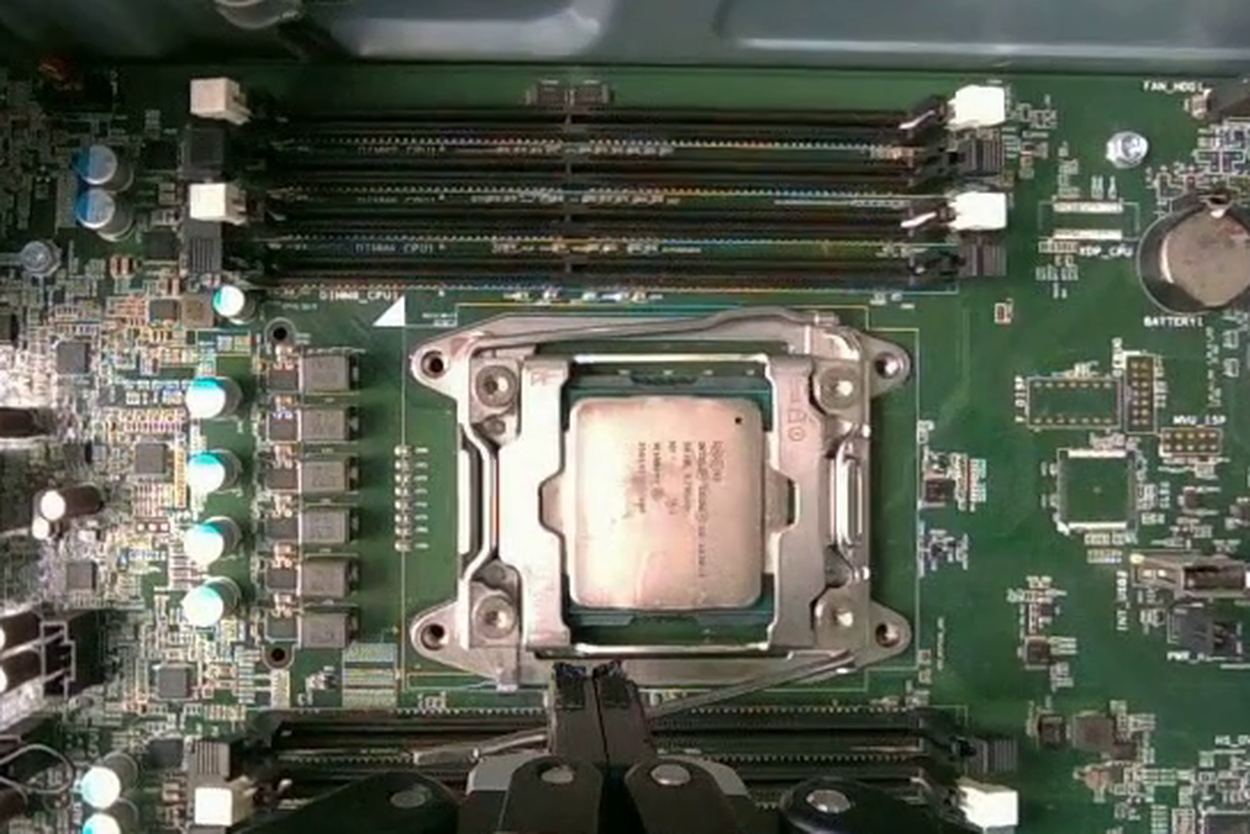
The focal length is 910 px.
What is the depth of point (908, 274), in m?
0.19
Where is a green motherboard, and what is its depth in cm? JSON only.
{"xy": [1074, 522], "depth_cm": 19.3}
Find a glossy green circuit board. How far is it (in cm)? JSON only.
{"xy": [1081, 426], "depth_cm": 19.4}
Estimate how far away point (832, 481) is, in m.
0.19
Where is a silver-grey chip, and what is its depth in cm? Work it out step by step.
Location: (667, 511)
Opposite edges: (664, 396), (664, 609)
Apparent size = 609 - 396 = 213 px
Physical size ≈ 4.3 cm
Depth = focal length × physical size / apparent size = 910 × 4.3 / 213 = 18.4 cm
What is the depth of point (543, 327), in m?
0.19
